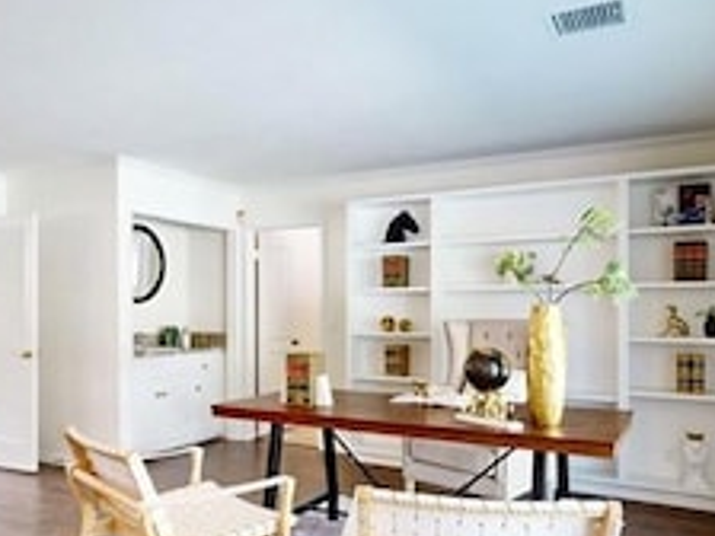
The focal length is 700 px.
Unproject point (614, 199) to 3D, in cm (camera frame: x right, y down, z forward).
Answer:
(155, -41, 476)

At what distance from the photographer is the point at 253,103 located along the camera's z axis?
365cm

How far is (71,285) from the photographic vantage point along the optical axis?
16.4ft

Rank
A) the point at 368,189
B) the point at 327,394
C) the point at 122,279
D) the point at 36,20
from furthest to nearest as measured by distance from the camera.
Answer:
the point at 368,189
the point at 122,279
the point at 327,394
the point at 36,20

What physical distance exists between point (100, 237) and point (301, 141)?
1648mm

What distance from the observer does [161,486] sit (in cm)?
450

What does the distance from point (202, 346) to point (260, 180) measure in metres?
1.56

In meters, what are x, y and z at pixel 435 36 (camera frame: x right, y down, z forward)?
(0.26, -0.90, 2.88)

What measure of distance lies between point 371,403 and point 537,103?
71.1 inches

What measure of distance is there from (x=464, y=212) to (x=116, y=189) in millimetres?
2502

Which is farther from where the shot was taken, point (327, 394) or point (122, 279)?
point (122, 279)

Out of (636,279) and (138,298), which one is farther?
(138,298)

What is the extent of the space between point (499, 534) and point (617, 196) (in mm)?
3444

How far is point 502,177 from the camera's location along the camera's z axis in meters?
5.29

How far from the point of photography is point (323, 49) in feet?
9.70

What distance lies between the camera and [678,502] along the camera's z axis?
14.9 ft

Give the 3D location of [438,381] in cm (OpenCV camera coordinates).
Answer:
(48, 79, 484)

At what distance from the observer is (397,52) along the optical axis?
3.04 m

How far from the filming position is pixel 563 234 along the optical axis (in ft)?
16.2

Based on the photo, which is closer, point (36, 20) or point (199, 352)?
point (36, 20)

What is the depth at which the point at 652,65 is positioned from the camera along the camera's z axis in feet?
11.1

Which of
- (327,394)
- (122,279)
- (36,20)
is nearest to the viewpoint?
(36,20)

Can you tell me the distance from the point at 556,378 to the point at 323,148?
8.14 ft
